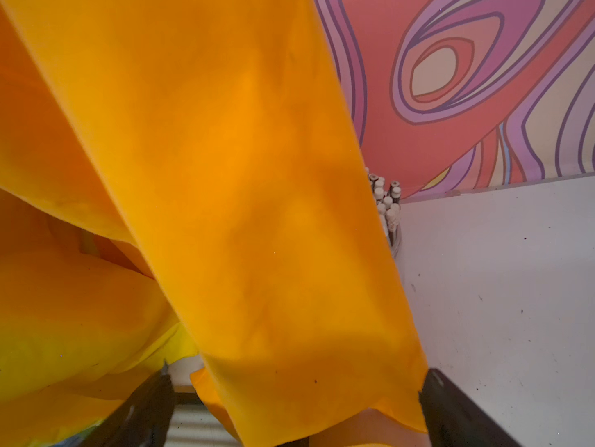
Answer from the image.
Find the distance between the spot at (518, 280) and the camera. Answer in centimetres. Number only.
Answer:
33.0
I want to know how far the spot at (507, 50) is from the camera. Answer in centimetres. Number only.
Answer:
35.4
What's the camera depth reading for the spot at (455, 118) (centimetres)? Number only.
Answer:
41.2
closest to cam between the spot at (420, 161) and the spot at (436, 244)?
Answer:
spot at (436, 244)
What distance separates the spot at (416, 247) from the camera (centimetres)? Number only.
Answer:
40.6
